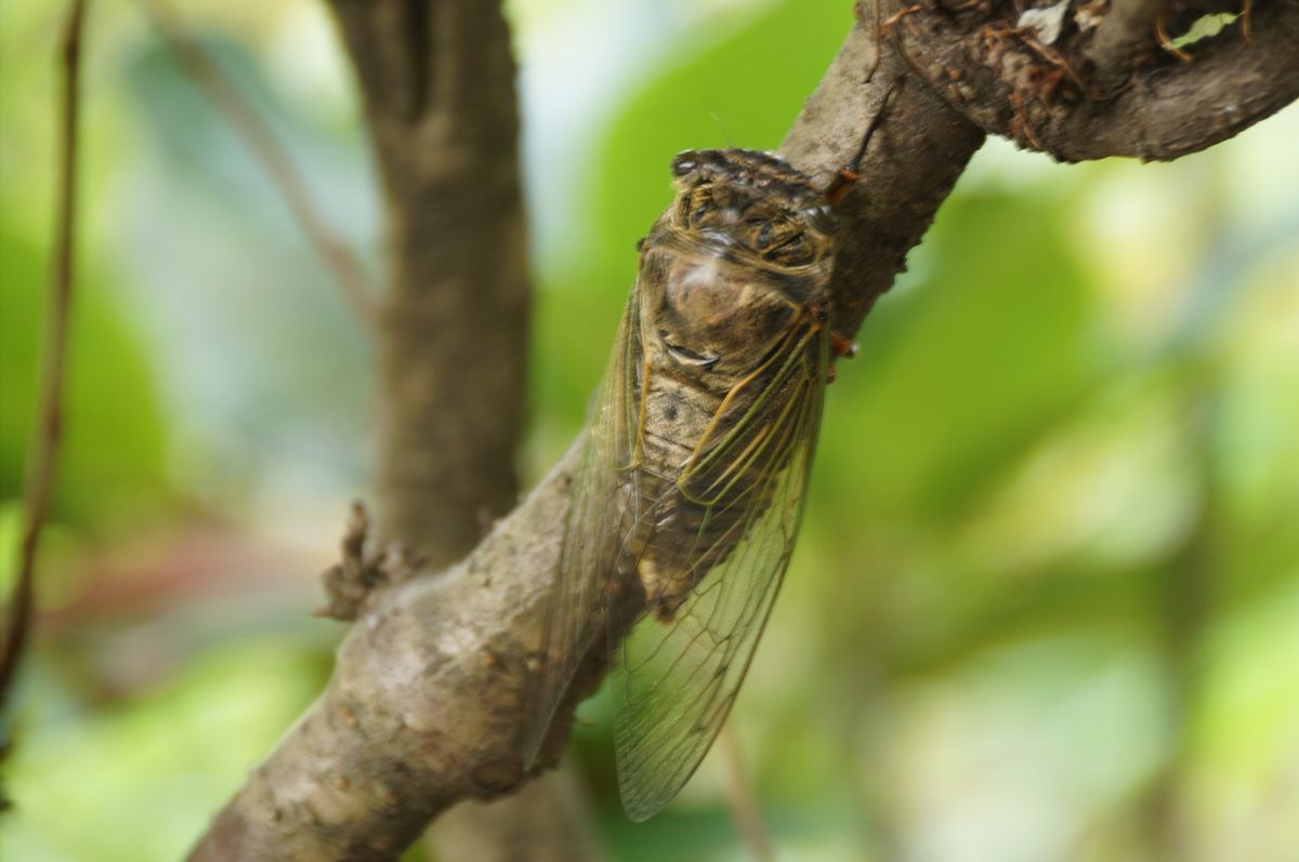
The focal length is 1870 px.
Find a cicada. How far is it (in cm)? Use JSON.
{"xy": [696, 466], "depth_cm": 10.4}
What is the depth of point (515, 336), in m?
0.118
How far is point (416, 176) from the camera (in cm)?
10.9
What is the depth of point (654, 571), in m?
0.103
